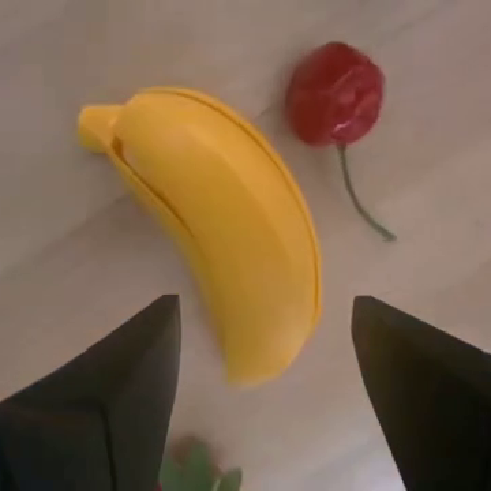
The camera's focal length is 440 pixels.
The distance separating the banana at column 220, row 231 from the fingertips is 25 millimeters.
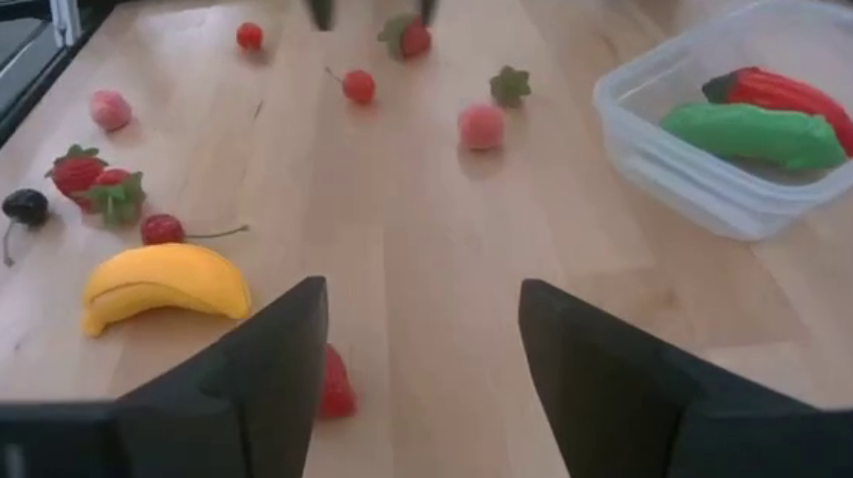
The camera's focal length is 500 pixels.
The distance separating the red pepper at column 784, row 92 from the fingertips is 303 millimeters.
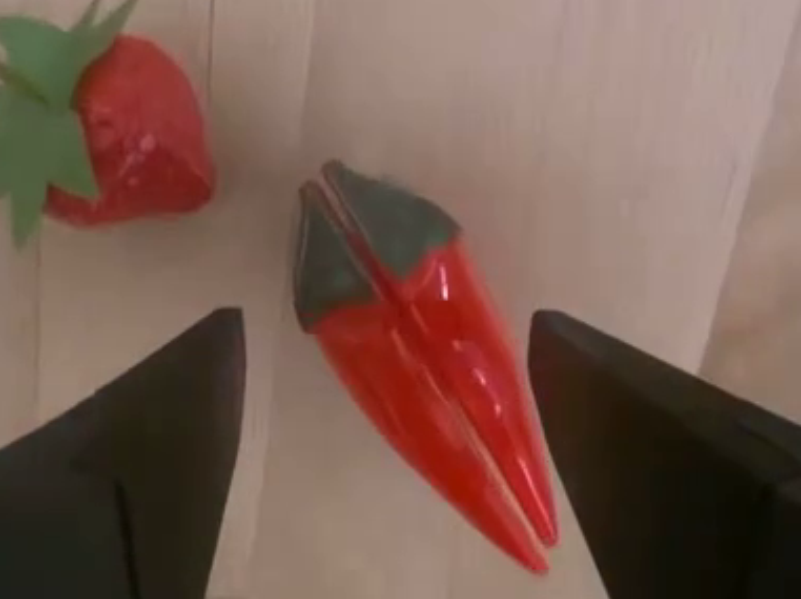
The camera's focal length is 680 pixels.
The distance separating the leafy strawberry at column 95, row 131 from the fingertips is 55 millimeters.
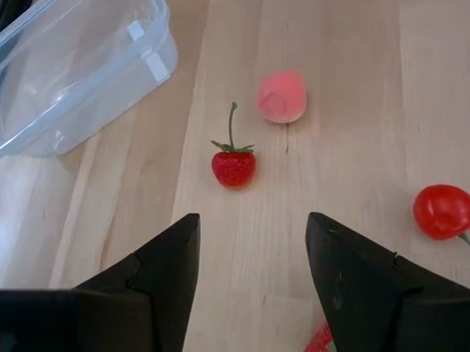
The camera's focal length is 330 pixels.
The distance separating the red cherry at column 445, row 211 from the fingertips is 95 millimeters.
